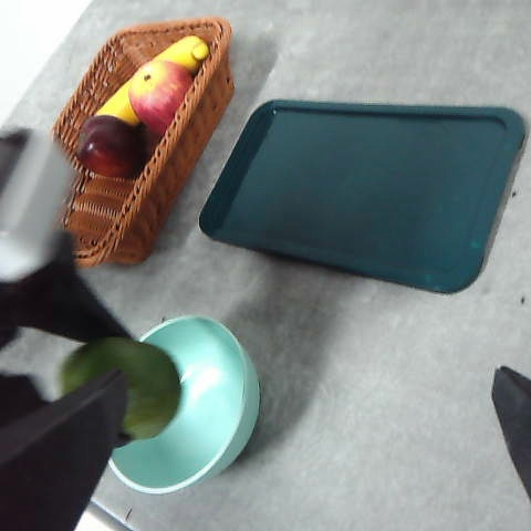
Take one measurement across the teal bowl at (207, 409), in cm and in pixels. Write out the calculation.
True size ≈ 11.7 cm
Edge pixels: (170, 493), (213, 320)
Apparent size = √((213 − 170)² + (493 − 320)²) = 178 px
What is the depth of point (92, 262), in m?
0.435
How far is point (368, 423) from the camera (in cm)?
33.9
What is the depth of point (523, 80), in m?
0.412
